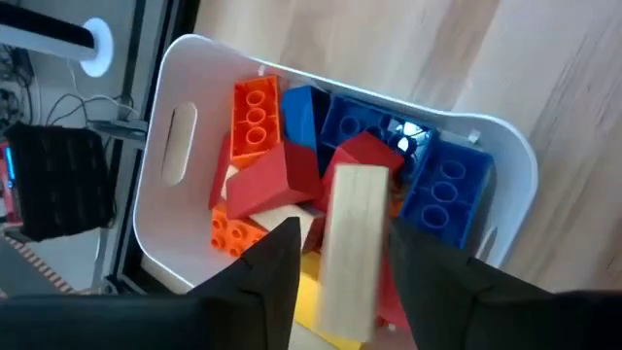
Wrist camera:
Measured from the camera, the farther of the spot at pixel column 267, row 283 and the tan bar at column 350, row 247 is the tan bar at column 350, row 247.
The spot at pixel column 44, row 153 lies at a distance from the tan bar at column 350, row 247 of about 1952 mm.
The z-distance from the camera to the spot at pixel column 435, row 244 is 81 mm.
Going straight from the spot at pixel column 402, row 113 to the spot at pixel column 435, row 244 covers 105 mm.
